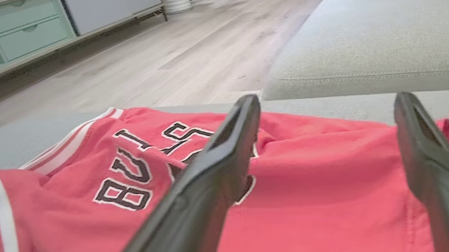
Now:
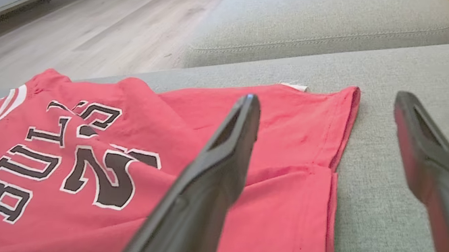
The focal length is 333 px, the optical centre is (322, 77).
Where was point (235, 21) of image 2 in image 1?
[316, 52]
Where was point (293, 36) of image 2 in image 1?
[376, 69]
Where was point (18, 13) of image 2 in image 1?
[113, 33]
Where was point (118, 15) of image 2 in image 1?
[197, 37]
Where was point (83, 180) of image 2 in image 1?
hidden
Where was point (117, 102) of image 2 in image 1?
hidden
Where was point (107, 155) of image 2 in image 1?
hidden
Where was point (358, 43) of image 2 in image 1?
[446, 78]
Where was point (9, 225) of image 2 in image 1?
out of view
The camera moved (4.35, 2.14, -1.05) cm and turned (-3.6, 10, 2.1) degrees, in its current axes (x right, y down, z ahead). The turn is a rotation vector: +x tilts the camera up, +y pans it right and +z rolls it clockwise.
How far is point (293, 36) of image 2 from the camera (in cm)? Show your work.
Match in image 1: (376, 69)
Lens distortion: small
With the camera's turn undone = (376, 69) rotated by (3.6, -10, -2.1) degrees = (317, 47)
Disparity in x = 317 - 293 = 24 px
Pixels from centre = 317 - 322 = -5 px
Depth = (focal length · move right - pixels from centre · move ahead) / disparity = (333 · 4.35 - (-5) · (-1.05)) / 24 = (1448.55 - 5.25) / 24 = 1443.3 / 24 = 60.1 cm
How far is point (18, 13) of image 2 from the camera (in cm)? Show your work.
Match in image 1: (113, 33)
Lens distortion: too large to triangulate
Estimated depth ≈ 247.7 cm
